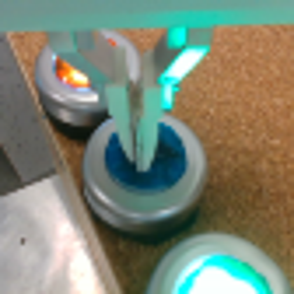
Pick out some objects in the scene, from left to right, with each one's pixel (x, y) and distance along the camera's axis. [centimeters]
round silver metal tin: [75, 106], 21.6 cm
round silver metal tin: [145, 215], 18.0 cm
round silver metal tin: [208, 246], 17.1 cm

